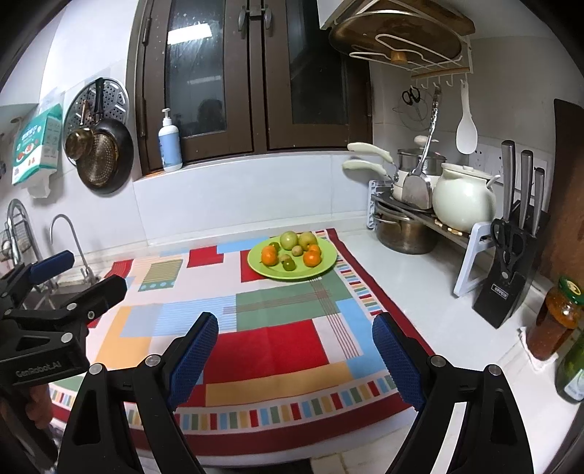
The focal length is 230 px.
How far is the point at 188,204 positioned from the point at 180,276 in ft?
0.690

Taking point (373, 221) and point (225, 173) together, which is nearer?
point (225, 173)

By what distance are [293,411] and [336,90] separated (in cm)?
81.5

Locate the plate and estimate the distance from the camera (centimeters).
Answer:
(323,267), 50.3 centimeters

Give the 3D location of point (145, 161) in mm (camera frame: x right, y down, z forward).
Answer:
(-466, -277, 547)

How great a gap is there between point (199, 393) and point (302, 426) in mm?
149

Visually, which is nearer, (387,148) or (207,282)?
(207,282)

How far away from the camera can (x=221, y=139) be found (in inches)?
23.01

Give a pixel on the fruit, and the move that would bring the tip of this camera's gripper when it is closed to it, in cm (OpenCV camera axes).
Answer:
(297,249), offset (0.5, -3.8, 44.5)

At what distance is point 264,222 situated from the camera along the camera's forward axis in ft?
2.178

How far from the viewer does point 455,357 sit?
0.268 metres

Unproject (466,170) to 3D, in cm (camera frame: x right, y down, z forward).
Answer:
(32.7, -15.3, 31.8)

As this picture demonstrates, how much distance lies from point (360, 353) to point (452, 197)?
1.118ft

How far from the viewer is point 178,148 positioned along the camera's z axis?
1.724ft

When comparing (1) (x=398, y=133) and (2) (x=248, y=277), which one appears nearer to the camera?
(2) (x=248, y=277)

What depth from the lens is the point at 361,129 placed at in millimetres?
656

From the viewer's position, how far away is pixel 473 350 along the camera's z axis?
0.269 meters

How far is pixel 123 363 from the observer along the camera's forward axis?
0.269 m

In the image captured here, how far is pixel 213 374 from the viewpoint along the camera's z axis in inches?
11.08
